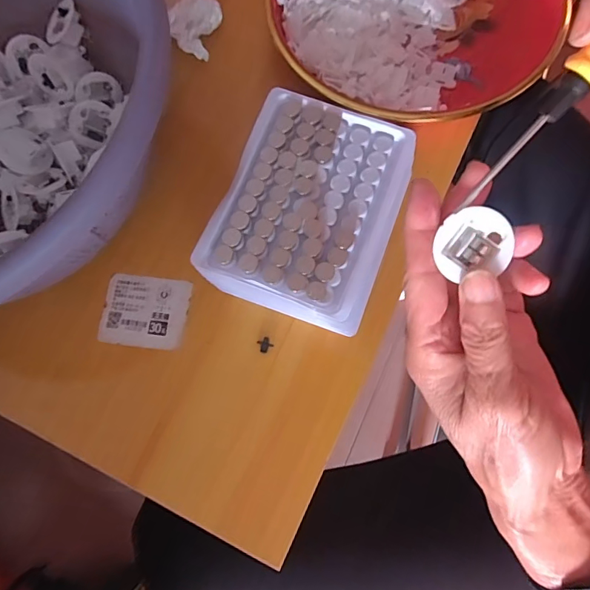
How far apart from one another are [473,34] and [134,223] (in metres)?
0.300

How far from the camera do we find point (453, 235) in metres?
0.193

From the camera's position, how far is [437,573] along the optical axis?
363 millimetres

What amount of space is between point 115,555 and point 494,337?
909 mm

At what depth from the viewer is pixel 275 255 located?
0.859 ft

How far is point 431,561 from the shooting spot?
369 millimetres

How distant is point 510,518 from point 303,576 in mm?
207

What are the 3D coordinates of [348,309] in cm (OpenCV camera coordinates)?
(3.1, 0.8, 25.7)

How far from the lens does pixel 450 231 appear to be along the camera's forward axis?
0.193 meters

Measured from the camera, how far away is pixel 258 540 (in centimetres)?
27.5

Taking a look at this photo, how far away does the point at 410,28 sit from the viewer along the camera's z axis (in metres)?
0.349

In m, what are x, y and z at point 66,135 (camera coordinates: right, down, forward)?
(-0.164, -0.115, 0.326)

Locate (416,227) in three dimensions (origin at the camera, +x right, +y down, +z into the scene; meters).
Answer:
(0.054, -0.030, 0.199)

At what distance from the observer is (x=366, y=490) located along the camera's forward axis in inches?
15.92

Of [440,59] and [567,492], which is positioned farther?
[440,59]

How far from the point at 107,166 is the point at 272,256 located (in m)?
0.097

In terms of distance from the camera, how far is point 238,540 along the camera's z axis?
0.274m

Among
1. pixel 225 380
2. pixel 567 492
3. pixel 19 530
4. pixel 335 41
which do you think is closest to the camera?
pixel 567 492

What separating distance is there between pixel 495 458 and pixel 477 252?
8.8cm

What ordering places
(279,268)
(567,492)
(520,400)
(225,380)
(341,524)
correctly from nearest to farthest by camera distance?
(520,400), (567,492), (279,268), (225,380), (341,524)

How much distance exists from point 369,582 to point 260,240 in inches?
11.18

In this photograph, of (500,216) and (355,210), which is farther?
(355,210)

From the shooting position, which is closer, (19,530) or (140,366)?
(140,366)
